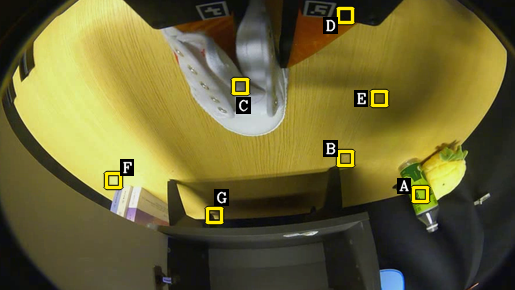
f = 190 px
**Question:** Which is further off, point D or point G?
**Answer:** Point G is more distant.

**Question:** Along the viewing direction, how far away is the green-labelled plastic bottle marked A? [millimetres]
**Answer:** Approximately 293 millimeters.

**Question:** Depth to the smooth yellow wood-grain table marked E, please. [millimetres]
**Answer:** 209 millimeters, roughly.

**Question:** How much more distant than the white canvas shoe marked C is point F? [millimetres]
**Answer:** by 231 millimeters

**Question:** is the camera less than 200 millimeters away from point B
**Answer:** nope

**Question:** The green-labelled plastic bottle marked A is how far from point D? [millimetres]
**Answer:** About 443 millimeters apart.

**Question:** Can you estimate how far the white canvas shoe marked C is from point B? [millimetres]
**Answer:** The distance is about 261 millimeters.

